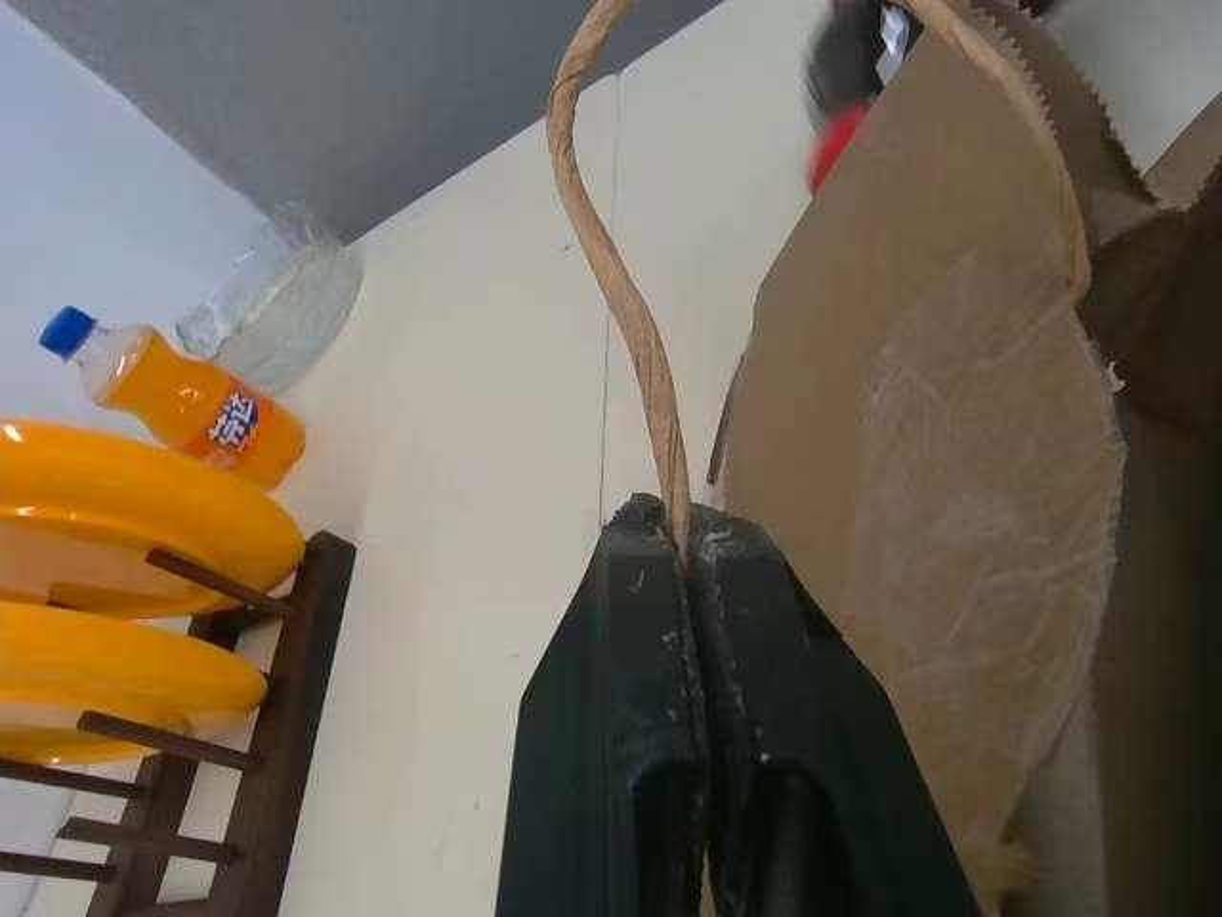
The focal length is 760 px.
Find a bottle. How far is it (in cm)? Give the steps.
Pixel: (193, 405)
Edge pixels: (149, 431), (191, 360)
Apparent size = √((191 − 149)² + (431 − 360)²) = 82 px
Actual size ≈ 4.9 cm
Depth = focal length × actual size / apparent size = 760 × 4.9 / 82 = 45.4 cm
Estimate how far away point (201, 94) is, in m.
0.629
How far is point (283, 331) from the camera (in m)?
0.554
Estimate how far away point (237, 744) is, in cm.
36.1
